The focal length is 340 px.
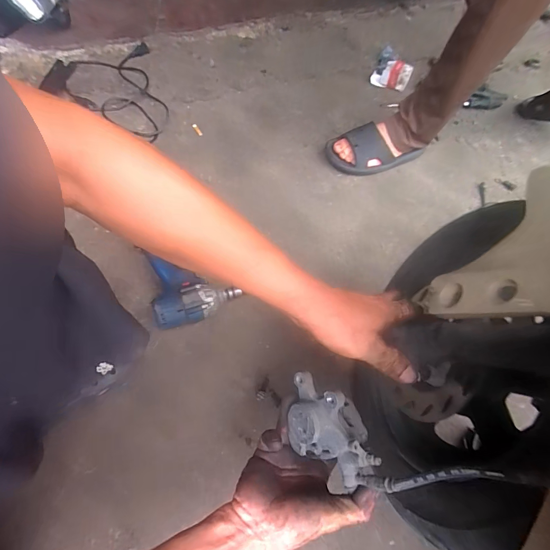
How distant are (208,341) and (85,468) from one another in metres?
0.253

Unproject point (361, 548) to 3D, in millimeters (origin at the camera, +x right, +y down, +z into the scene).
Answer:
(119, 376, 461)

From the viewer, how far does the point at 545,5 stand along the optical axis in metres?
0.524

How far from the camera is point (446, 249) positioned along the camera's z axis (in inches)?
18.17

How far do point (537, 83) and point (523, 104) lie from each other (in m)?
0.124

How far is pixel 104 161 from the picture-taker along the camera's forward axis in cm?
20.7

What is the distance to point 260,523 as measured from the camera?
0.292m

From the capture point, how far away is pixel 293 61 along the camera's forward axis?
100.0 centimetres

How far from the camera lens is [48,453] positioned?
0.499 metres

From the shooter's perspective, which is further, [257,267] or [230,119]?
[230,119]

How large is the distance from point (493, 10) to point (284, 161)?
1.489 ft

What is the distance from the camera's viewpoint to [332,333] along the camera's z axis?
11.60 inches

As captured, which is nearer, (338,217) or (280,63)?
(338,217)

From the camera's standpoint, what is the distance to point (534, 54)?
1066mm

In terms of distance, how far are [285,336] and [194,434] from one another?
0.698 feet

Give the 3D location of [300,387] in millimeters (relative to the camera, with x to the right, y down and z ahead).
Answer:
(27, 118, 353)

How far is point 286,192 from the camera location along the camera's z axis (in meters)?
0.767

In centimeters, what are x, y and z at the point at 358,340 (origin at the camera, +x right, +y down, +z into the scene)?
(7.3, 5.7, 29.3)

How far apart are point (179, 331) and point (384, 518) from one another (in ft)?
1.393

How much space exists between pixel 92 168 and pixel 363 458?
31.8 centimetres

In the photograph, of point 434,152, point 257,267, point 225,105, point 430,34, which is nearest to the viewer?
point 257,267

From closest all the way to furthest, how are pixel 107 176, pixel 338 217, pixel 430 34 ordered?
pixel 107 176, pixel 338 217, pixel 430 34

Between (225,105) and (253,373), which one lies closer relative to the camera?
(253,373)
